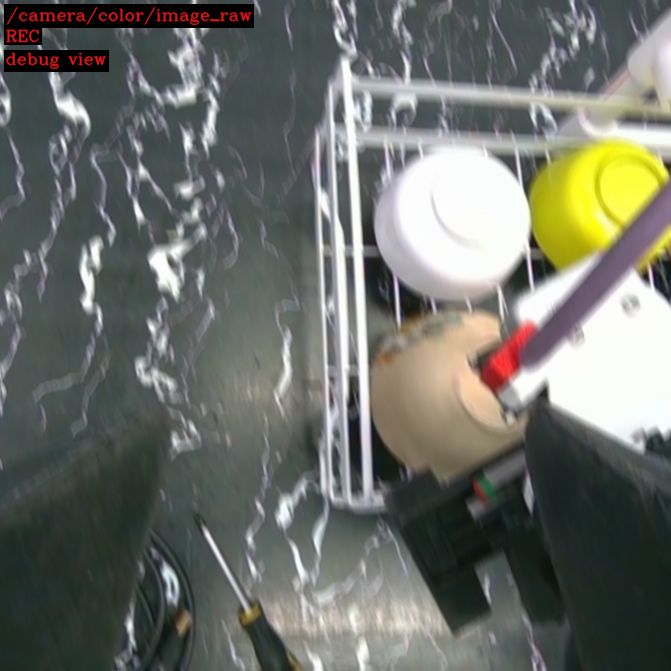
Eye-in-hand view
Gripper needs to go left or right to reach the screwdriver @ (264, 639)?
Left

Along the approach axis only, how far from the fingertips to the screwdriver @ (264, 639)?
20 mm

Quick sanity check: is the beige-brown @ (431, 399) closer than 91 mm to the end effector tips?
No

